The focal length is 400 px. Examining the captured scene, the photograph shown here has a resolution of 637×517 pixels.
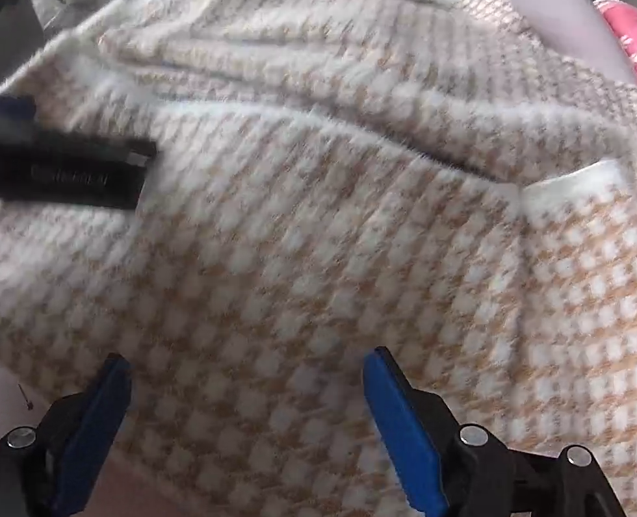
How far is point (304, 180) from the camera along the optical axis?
0.546ft

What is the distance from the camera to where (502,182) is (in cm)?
18.0

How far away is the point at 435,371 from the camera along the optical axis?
5.56 inches

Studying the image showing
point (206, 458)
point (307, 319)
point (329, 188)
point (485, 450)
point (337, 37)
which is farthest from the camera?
point (337, 37)

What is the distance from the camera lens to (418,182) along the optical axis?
171 millimetres

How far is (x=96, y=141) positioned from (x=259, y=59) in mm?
122

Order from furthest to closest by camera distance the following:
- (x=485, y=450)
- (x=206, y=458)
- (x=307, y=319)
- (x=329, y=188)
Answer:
(x=329, y=188)
(x=307, y=319)
(x=206, y=458)
(x=485, y=450)

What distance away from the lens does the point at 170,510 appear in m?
0.126

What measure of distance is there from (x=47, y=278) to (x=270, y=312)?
0.337 ft

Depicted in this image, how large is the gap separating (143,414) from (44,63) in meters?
0.255

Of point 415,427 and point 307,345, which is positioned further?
point 307,345

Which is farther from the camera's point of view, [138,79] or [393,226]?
[138,79]

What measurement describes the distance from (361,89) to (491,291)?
0.362ft

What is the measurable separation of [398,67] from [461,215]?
91 mm

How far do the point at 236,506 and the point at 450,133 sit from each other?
7.06 inches

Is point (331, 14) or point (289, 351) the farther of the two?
point (331, 14)

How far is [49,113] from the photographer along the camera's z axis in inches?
8.29

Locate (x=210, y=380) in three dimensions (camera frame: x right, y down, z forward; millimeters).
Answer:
(-37, 43, 131)

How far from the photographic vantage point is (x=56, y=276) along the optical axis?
0.149 meters

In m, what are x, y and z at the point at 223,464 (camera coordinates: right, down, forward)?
(-0.029, 0.069, 0.119)

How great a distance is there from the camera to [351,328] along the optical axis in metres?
0.141

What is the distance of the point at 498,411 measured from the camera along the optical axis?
0.136 m

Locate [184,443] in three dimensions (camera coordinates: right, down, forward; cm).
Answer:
(-4.4, 6.4, 12.2)
